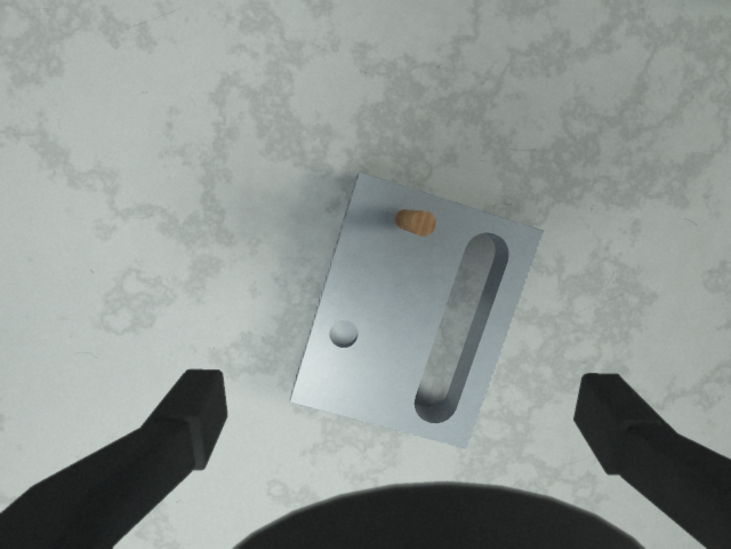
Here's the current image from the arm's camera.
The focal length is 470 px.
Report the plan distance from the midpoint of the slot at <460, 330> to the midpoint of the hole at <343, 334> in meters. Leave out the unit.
0.05
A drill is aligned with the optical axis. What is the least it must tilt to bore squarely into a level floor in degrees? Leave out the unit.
9
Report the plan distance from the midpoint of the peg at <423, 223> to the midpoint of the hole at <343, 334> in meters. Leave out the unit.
0.06
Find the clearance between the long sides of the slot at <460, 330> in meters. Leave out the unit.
0.02
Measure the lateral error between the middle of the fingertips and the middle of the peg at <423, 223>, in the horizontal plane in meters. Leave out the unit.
0.05
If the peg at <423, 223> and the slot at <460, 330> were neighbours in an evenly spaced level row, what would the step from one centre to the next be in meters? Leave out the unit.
0.06
